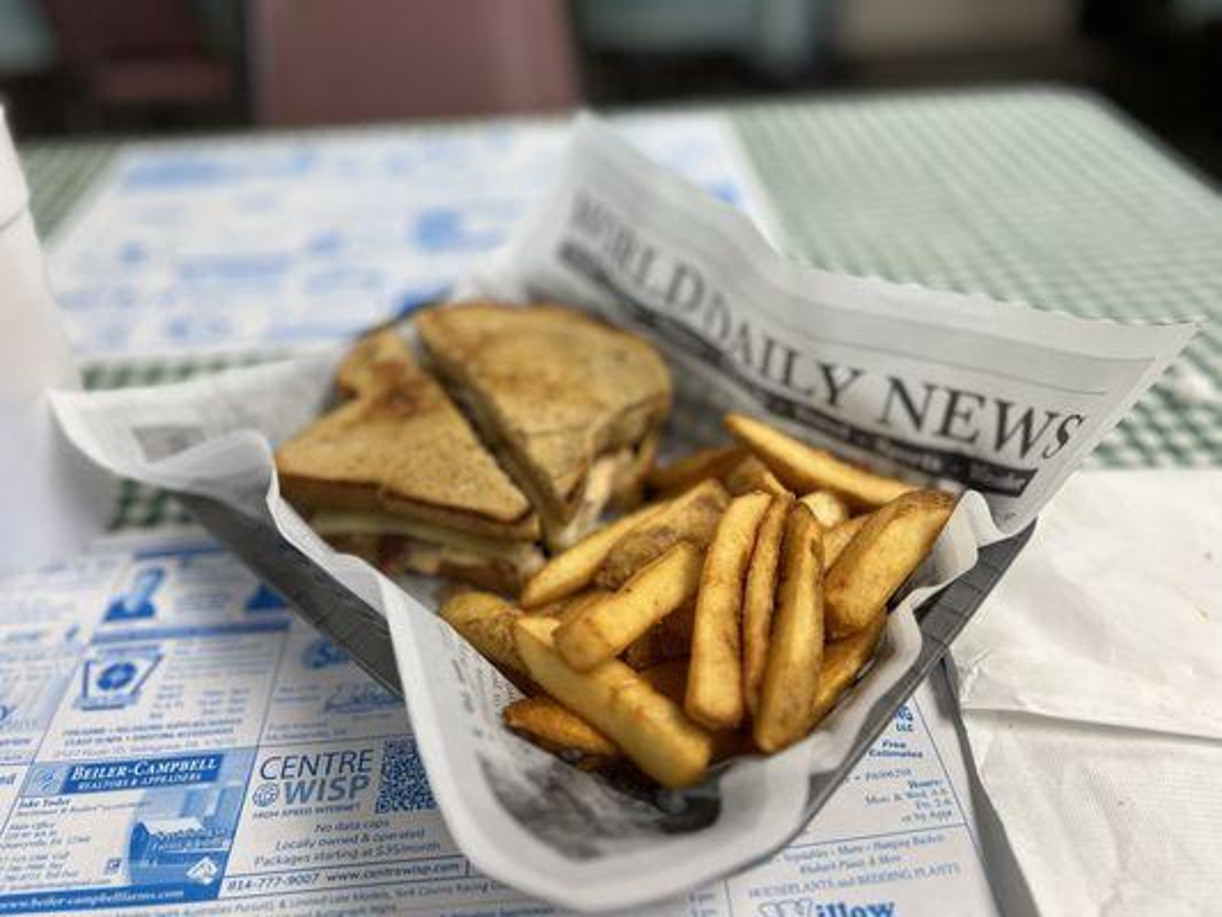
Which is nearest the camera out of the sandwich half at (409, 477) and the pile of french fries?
pile of french fries
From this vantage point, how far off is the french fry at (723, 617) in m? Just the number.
0.399
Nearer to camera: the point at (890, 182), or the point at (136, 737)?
point at (136, 737)
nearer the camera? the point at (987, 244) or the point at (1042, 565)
point at (1042, 565)
